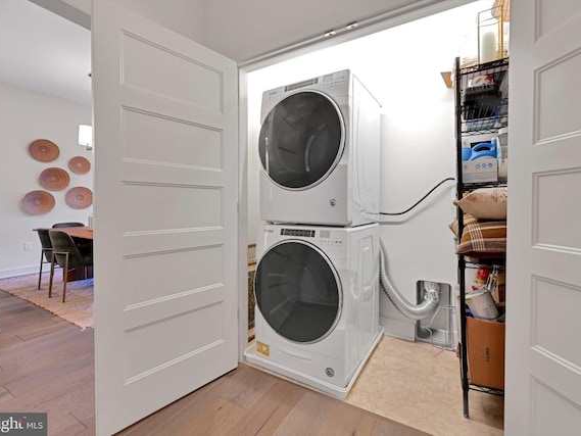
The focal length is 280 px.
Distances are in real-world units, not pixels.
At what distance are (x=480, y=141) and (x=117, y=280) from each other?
86.9 inches

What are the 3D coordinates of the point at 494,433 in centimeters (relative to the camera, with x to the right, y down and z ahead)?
(93, 97, 124)

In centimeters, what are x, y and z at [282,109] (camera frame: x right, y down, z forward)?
(-5, -66, 172)

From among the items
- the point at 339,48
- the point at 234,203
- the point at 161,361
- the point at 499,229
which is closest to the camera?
the point at 499,229

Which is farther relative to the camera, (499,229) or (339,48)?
(339,48)

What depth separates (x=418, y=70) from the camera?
207cm

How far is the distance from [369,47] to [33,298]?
4.30 meters

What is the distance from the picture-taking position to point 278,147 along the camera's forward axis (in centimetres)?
174

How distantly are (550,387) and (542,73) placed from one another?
98 cm

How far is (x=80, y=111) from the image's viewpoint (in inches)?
199

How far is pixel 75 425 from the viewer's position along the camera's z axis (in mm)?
1383

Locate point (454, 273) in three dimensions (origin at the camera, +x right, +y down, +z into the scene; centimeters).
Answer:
(118, 39, 197)

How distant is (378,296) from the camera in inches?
83.0

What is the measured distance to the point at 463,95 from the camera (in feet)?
4.27

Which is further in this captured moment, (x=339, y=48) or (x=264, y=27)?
(x=339, y=48)

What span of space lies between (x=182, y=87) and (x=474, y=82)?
4.67 ft

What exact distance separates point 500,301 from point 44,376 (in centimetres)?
264

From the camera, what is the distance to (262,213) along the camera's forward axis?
1.82 metres

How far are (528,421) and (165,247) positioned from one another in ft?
5.28

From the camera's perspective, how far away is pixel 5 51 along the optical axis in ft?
10.9

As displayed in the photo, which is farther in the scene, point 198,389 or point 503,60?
point 198,389

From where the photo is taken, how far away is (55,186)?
4.77 m

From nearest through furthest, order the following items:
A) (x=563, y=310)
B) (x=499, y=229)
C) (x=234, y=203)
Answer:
(x=563, y=310), (x=499, y=229), (x=234, y=203)
